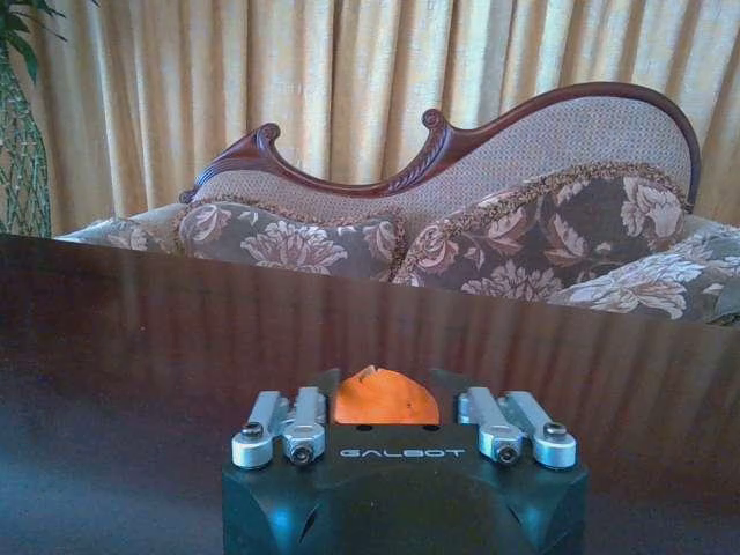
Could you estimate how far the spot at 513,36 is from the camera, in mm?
1805 mm.
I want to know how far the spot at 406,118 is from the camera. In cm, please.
197.3 cm.
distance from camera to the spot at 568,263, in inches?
46.9 in.
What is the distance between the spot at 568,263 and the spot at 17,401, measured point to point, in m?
1.210 m.
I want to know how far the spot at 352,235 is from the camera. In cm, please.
137.7 cm.
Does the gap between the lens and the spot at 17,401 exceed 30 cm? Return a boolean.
False
